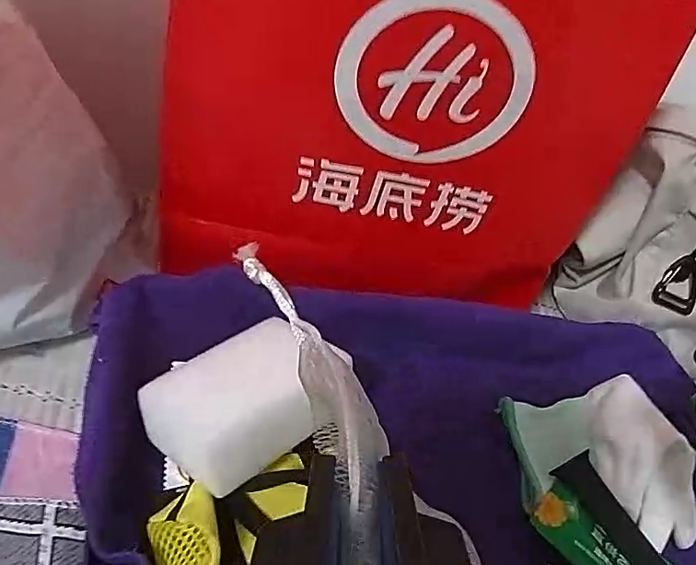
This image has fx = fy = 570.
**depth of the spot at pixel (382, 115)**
about 0.238 m

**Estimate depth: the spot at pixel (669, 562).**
about 0.247 m

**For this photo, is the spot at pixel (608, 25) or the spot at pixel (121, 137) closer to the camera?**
the spot at pixel (608, 25)

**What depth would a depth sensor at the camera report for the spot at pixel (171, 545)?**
about 0.190 m

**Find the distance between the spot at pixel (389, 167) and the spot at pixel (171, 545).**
about 0.187 m

